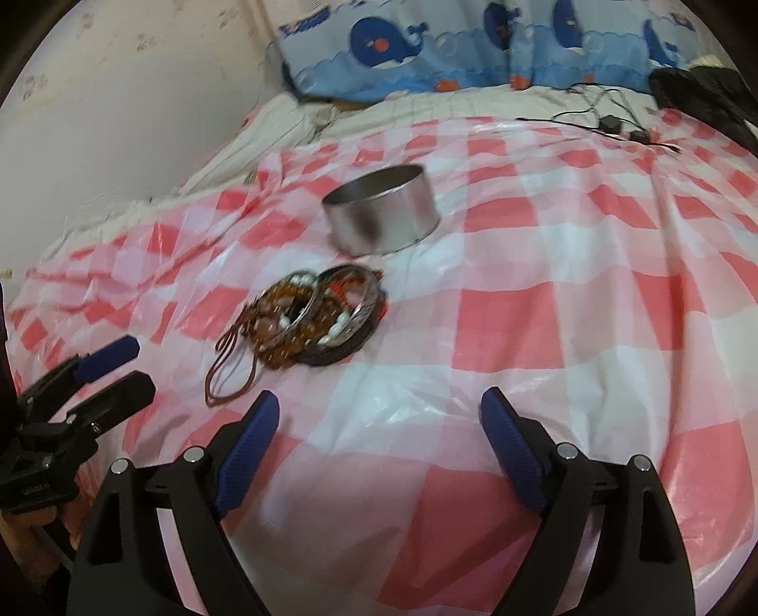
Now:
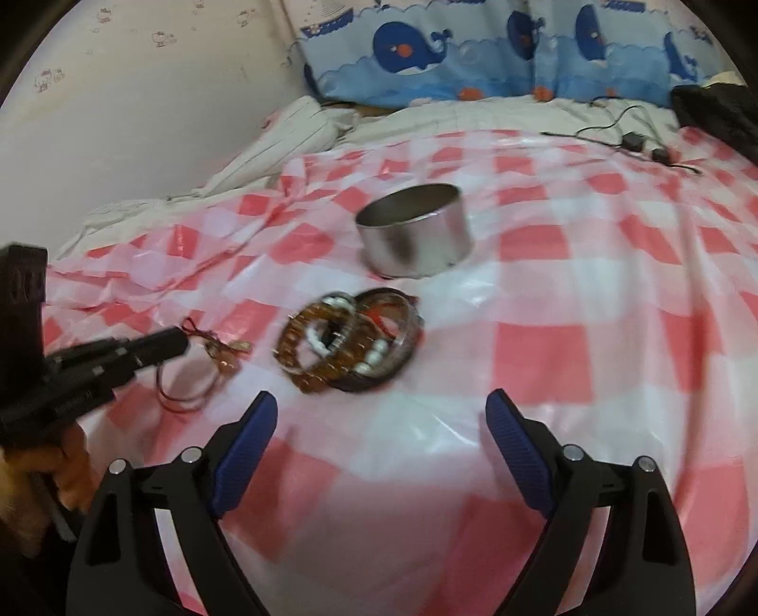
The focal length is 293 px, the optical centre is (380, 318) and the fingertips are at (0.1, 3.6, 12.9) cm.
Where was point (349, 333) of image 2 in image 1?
[311, 307]
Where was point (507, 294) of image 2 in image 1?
[472, 262]
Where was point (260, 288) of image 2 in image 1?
[231, 274]
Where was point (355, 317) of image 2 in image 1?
[317, 292]
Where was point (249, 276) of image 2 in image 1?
[221, 263]
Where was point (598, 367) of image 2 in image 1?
[568, 330]
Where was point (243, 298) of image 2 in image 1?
[215, 285]
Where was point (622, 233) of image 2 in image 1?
[593, 201]
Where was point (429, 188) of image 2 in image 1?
[397, 169]
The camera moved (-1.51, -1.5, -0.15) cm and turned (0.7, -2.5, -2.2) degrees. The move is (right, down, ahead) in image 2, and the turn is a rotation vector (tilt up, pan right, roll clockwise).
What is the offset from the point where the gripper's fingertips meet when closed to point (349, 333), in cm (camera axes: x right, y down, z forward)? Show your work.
Same point in image 1: (311, 307)
Lens distortion: small
Corrected for the turn = (311, 307) rotated by (-0.7, 2.5, 2.2) degrees = (325, 308)
Shift in y = 308 - 333 = -25 px
Pixels from centre = 308 - 318 = -10 px
Depth = (focal length × move down - pixels from centre × move ahead) / shift = (293 × (-1.5) - (-10) × (-0.15)) / (-25) = (-439.5 - 1.5) / (-25) = -441 / (-25) = 17.6 cm
Right of the camera = (x - centre x) × depth / focal length = (349 - 380) × 17.6 / 293 = -1.9 cm
Down from the camera = (y - centre y) × depth / focal length = (333 - 318) × 17.6 / 293 = 0.9 cm
From the fingertips = (right, down, depth) - fingertips = (-1.9, 0.9, 17.6) - (0.1, 3.6, 12.9) = (-2.0, -2.7, 4.7) cm
Would the fingertips close on that exact spot? no
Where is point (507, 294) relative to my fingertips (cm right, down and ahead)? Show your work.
Same point in image 1: (472, 262)
Lens distortion: small
Corrected for the turn = (472, 262) rotated by (-0.7, 2.5, 2.2) degrees = (488, 269)
Shift in y = 269 - 294 = -25 px
Pixels from centre = 269 - 318 = -49 px
Depth = (focal length × move down - pixels from centre × move ahead) / shift = (293 × (-1.5) - (-49) × (-0.15)) / (-25) = (-439.5 - 7.35) / (-25) = -446.85 / (-25) = 17.9 cm
Right of the camera ≈ 8.3 cm
Down from the camera ≈ -1.6 cm
From the fingertips = (right, down, depth) - fingertips = (8.3, -1.6, 17.9) - (0.1, 3.6, 12.9) = (8.2, -5.2, 5.0) cm
Would the fingertips close on that exact spot? no
